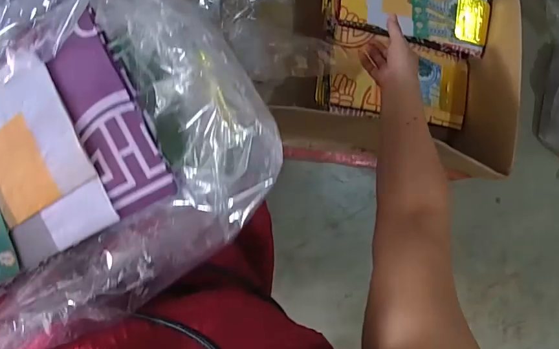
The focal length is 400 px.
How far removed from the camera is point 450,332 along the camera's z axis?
22.9cm

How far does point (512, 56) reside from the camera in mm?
624

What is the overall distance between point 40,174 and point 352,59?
0.602 m

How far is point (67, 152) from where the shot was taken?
0.710ft

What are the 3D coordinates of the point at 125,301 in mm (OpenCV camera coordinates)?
(-100, 81, 237)

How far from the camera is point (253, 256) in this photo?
18.55 inches

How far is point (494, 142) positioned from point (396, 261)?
459mm

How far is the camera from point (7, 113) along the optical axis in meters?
0.215

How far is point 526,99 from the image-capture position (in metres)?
0.933

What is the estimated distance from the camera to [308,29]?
2.612 ft

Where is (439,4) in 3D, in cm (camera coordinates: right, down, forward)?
(30.4, -33.2, 66.6)

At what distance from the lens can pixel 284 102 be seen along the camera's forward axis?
0.801 metres

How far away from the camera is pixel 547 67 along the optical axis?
2.985 feet

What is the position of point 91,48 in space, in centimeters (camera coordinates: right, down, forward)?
(-10.6, -7.7, 20.6)
